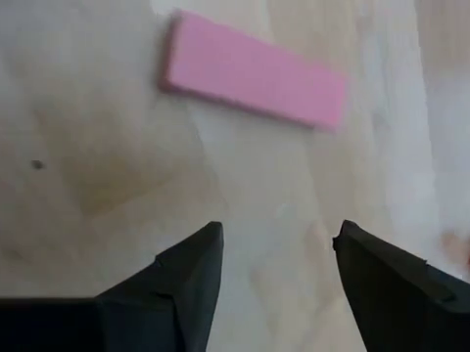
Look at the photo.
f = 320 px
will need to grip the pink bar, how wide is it 2.8cm
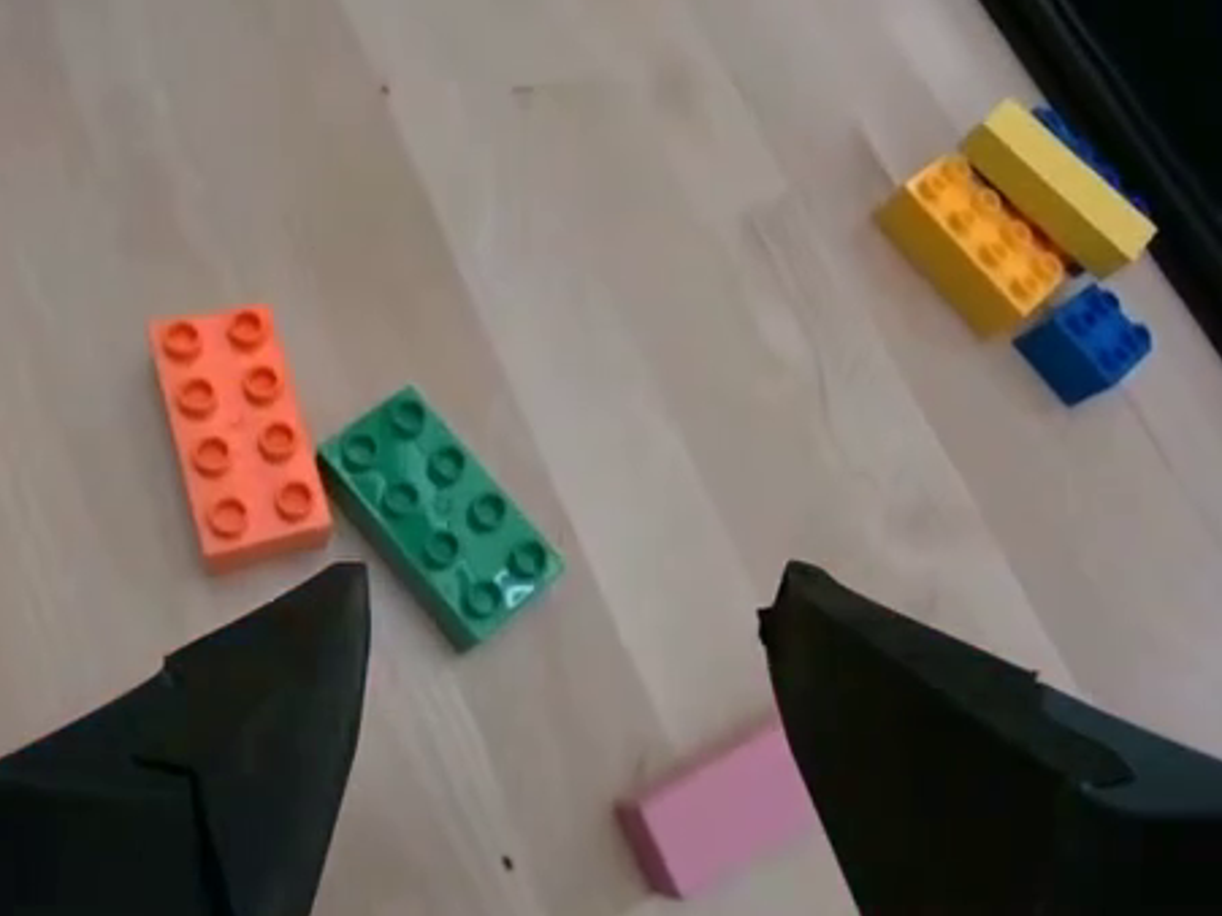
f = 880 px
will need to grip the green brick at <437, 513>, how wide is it 3.4cm
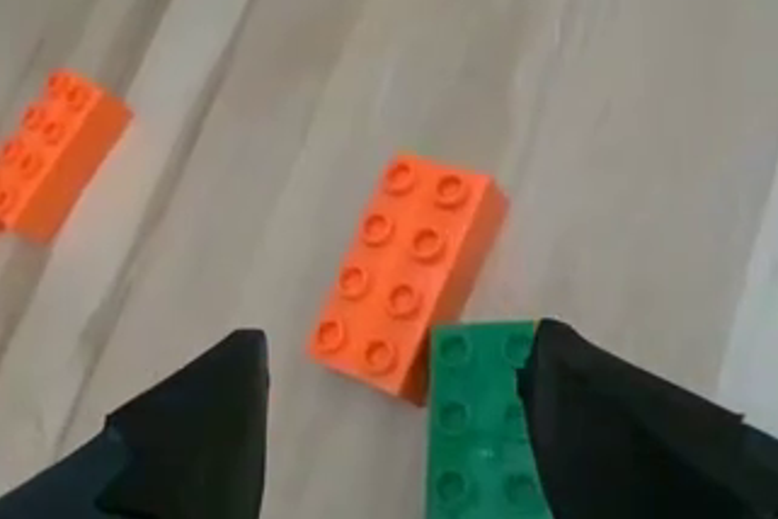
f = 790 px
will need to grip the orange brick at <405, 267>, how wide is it 3.5cm
